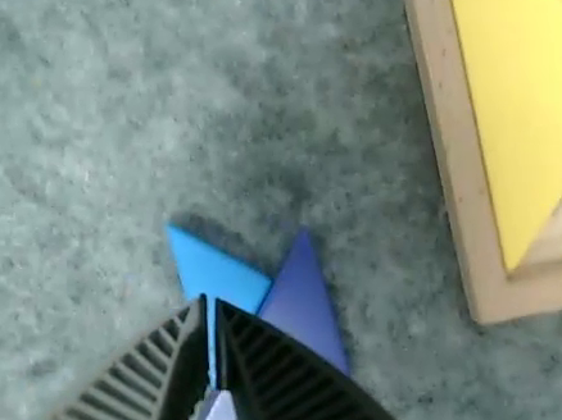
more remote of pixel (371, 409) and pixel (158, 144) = Pixel (158, 144)
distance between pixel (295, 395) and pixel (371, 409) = 1.2 centimetres
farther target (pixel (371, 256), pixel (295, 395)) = Pixel (371, 256)
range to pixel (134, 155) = 16.0 centimetres
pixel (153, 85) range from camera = 15.7 centimetres
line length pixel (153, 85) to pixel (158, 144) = 1.6 centimetres
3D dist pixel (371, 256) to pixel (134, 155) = 7.1 centimetres
